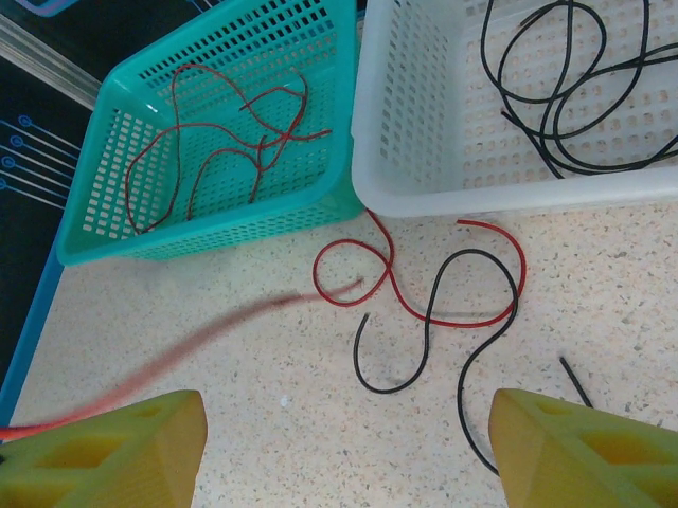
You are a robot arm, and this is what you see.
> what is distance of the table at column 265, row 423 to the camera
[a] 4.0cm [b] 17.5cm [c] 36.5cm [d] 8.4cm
[c]
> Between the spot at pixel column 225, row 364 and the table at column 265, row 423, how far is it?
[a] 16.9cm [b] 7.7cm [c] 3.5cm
[b]
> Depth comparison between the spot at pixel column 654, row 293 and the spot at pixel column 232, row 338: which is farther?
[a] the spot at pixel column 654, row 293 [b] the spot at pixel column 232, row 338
[b]
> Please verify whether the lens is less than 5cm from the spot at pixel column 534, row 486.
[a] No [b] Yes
[a]
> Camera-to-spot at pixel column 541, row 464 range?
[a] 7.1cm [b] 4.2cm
[a]
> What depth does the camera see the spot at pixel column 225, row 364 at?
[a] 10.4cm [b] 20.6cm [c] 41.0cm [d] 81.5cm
[c]
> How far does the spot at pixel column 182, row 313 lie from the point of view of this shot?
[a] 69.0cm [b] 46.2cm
[b]
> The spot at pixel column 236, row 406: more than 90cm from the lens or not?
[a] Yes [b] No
[b]
